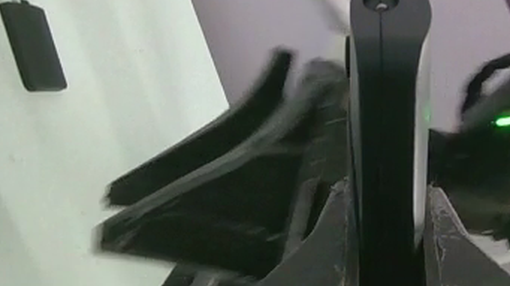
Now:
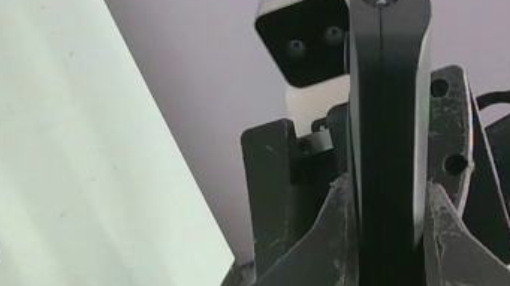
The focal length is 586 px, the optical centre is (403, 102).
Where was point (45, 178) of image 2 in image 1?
[103, 36]
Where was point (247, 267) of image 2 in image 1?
hidden
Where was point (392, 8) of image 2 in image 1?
on the gripper
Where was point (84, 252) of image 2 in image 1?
[131, 109]
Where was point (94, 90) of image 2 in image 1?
out of view
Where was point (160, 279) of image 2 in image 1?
hidden
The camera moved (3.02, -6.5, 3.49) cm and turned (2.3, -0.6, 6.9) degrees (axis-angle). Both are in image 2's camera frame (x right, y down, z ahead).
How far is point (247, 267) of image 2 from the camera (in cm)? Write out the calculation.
Match in image 1: hidden, so can't triangulate
Depth by eye ≈ 81.3 cm
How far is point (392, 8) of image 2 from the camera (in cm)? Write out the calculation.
Match in image 1: it moves with the camera, so can't triangulate
Depth by eye ≈ 9.4 cm
